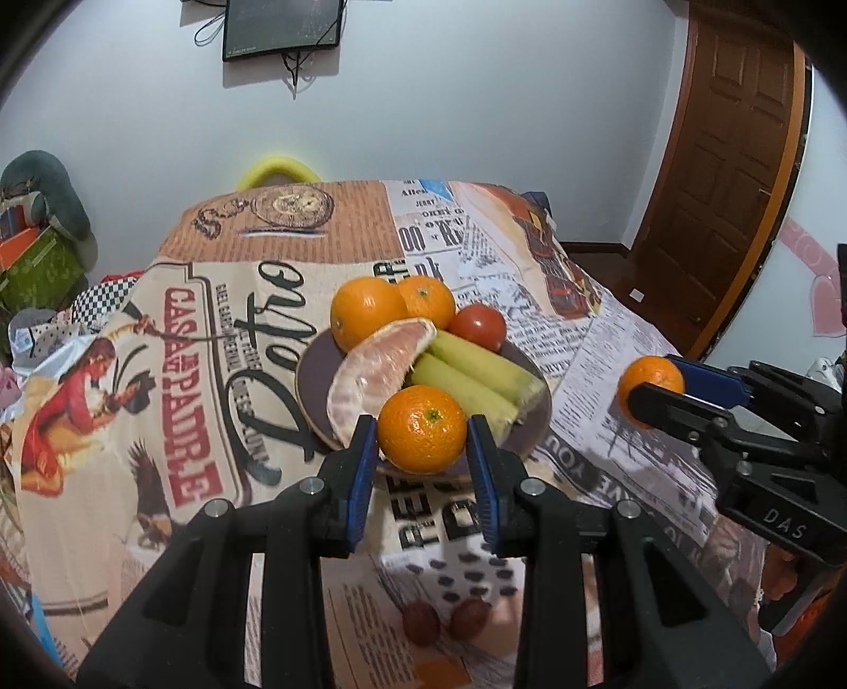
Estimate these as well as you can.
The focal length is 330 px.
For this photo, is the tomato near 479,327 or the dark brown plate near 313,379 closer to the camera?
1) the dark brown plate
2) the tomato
1) the dark brown plate
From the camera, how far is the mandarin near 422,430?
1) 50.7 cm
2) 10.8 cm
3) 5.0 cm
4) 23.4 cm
2) 10.8 cm
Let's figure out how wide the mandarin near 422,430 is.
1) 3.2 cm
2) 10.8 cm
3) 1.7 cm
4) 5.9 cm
1) 3.2 cm
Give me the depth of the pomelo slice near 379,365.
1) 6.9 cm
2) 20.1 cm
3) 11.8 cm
2) 20.1 cm
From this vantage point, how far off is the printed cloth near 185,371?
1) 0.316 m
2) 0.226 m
2) 0.226 m
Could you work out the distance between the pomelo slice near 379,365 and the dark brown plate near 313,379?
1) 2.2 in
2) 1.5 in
1) 2.2 in
